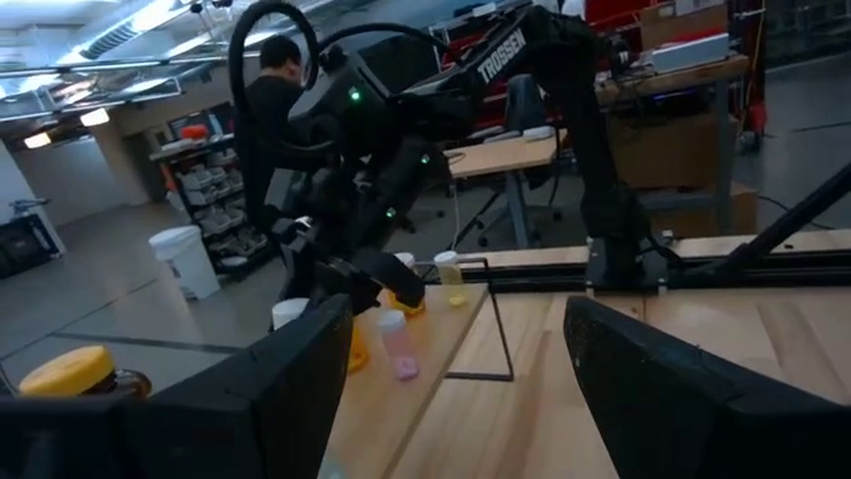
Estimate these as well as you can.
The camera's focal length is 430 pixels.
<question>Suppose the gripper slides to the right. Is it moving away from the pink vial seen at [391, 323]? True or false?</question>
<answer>true</answer>
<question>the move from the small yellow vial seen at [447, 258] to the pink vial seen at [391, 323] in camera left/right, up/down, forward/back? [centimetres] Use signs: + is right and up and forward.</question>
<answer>-5.4, -5.4, -10.3</answer>
